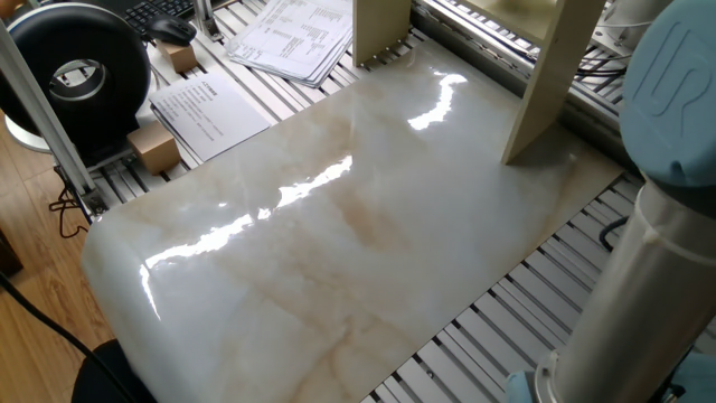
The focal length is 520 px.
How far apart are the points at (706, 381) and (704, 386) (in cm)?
0.8
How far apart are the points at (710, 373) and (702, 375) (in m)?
0.012
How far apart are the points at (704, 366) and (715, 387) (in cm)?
2.3
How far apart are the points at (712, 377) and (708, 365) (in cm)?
1.4
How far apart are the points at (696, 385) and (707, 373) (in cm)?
2.4
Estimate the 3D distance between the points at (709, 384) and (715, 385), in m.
0.006
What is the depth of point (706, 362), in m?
0.558
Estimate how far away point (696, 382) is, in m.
0.541
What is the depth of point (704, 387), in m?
0.538
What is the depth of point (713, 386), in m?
0.540
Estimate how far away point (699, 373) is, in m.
0.548
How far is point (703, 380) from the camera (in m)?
0.544
